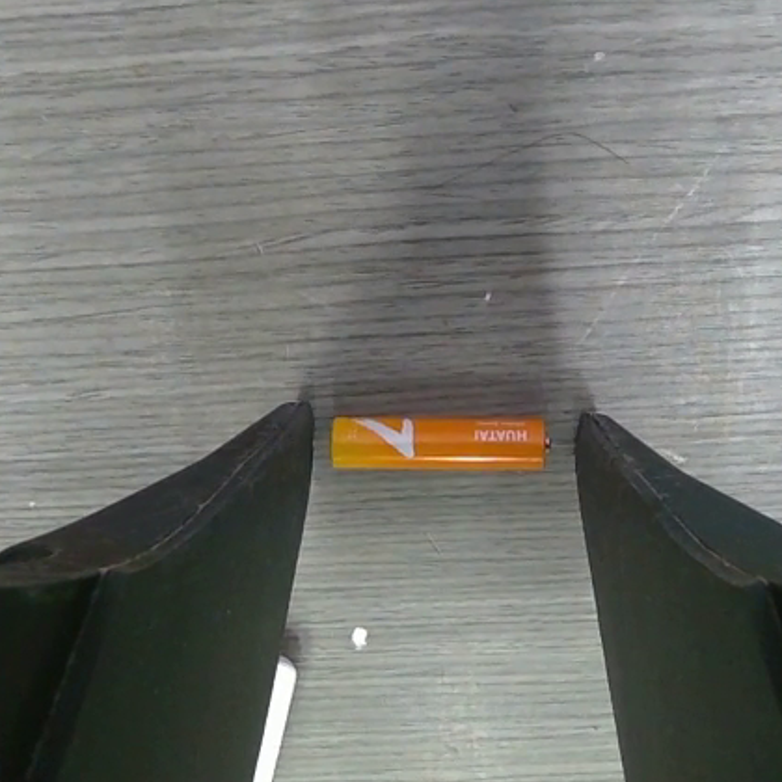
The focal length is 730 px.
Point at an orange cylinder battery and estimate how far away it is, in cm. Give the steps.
Position in the image: (425, 444)
Edges: (332, 442), (548, 445)
Size in pixels = sqrt((548 - 332)^2 + (445 - 442)^2) = 216 px
Real size ≈ 4.3 cm
Distance from the camera = focal length * real size / size in pixels = 730 * 4.3 / 216 = 14.5 cm
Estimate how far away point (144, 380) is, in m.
0.150
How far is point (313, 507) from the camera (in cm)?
15.7
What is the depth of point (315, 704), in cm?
17.1
